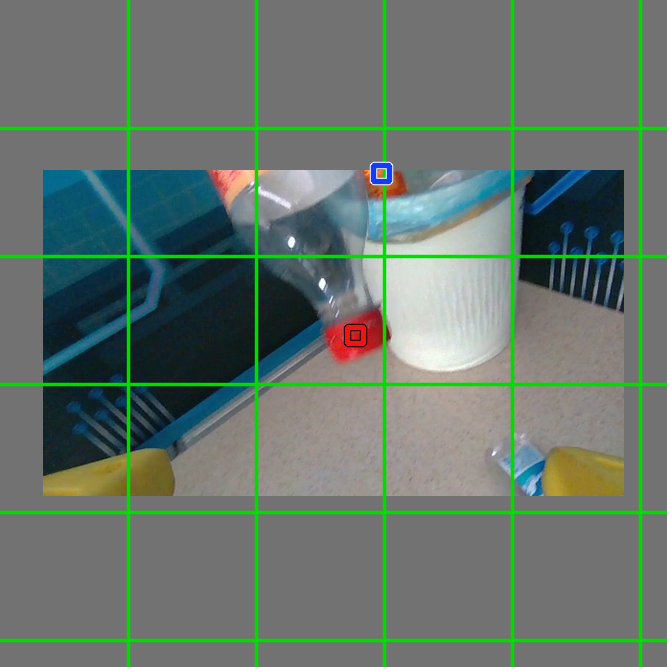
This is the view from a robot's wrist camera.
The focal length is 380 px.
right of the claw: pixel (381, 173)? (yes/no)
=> yes
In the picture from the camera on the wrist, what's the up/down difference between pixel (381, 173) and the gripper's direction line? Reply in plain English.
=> Pixel (381, 173) is 3.9cm up.
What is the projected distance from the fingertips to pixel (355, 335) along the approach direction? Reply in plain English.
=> 7.9cm along the approach axis.
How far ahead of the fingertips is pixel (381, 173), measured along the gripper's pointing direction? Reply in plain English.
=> 43.3cm along the approach axis.
